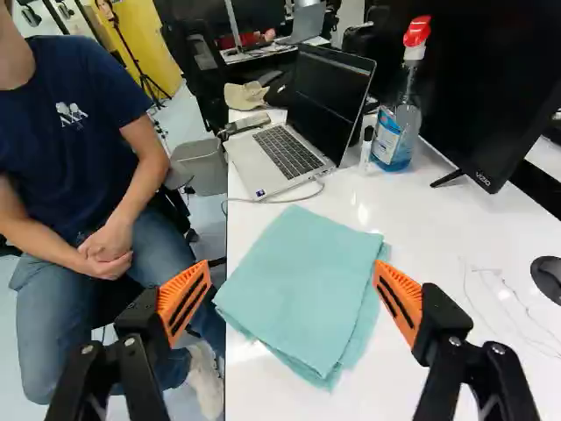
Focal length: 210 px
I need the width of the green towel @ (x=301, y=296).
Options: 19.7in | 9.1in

9.1in

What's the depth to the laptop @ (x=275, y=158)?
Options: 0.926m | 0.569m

0.569m

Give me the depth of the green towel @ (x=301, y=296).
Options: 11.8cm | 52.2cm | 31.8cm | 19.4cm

31.8cm

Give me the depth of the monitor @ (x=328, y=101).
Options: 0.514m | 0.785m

0.514m

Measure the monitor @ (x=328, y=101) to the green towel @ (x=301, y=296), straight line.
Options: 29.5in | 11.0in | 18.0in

18.0in

